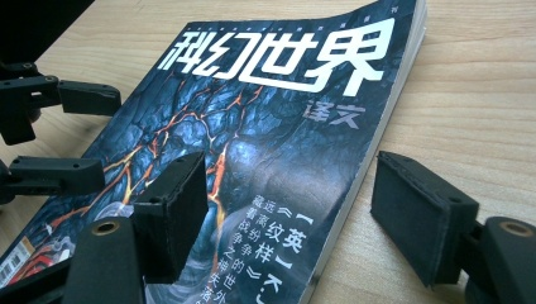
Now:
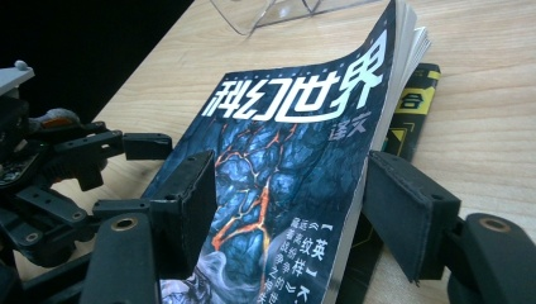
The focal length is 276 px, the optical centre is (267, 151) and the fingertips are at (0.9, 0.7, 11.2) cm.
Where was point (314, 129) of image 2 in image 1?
[283, 97]
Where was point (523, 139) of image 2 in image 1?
[497, 118]
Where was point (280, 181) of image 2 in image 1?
[239, 149]
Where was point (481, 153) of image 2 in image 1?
[453, 130]
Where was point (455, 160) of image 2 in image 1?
[426, 135]
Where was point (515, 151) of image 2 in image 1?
[487, 129]
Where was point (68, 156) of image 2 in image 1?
out of view
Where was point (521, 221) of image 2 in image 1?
[484, 202]
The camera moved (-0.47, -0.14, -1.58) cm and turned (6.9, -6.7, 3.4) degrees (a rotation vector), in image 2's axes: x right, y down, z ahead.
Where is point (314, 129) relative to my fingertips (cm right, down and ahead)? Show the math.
In image 1: (283, 97)
Lens distortion: small
With the camera's turn undone = (283, 97) rotated by (-6.9, 6.7, -3.4) degrees = (313, 129)
Shift in x = 313 - 314 = -1 px, too small to triangulate
Depth by eye: about 15.7 cm
Right of the camera = (x - centre x) * depth / focal length = (314 - 267) * 15.7 / 276 = 2.7 cm
Down from the camera = (y - centre y) * depth / focal length = (129 - 151) * 15.7 / 276 = -1.3 cm
From the fingertips = (right, down, depth) - fingertips = (2.7, -1.3, 15.7) - (0.9, 0.7, 11.2) = (1.8, -2.0, 4.5) cm
Between the fingers? no
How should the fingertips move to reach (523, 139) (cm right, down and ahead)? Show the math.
In image 1: (497, 118)
Lens distortion: small
With the camera's turn undone = (497, 118) rotated by (-6.9, 6.7, -3.4) degrees = (553, 134)
Shift in x = 553 - 523 = 30 px
Pixels from centre = 553 - 267 = 286 px
Depth = (focal length * move right - pixels from centre * move ahead) / shift = (276 * (-0.47) - 286 * (-1.58)) / 30 = (-129.72 - (-451.88)) / 30 = 322.16 / 30 = 10.7 cm
Right of the camera: about 10.1 cm
Down from the camera: about -0.5 cm
From the fingertips = (right, down, depth) - fingertips = (10.1, -0.5, 10.7) - (0.9, 0.7, 11.2) = (9.2, -1.2, -0.5) cm
Between the fingers? no
